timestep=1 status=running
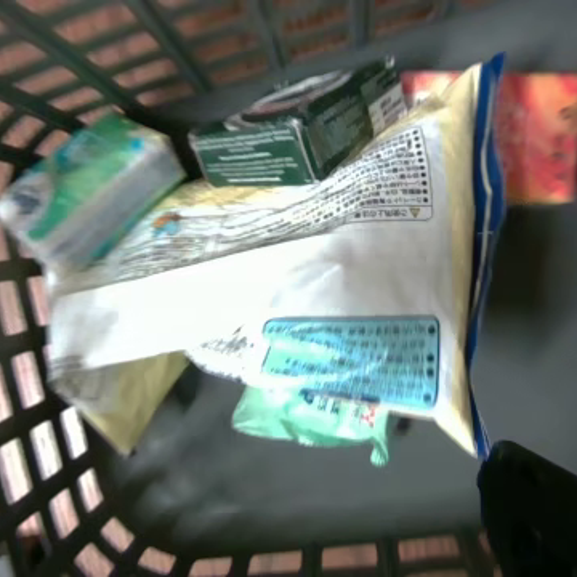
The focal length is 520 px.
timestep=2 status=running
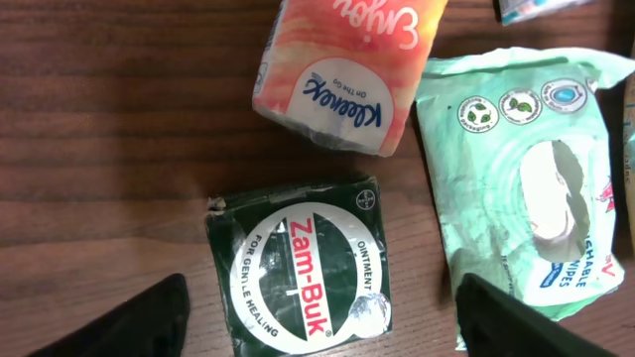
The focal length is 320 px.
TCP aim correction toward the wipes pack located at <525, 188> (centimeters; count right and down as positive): (+7.4, -1.9)
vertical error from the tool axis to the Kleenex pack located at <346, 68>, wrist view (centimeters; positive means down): -5.8
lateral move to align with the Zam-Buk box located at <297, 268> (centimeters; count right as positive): -0.7
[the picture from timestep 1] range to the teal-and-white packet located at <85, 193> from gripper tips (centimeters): 15.4
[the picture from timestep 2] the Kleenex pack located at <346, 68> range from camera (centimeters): 10.3
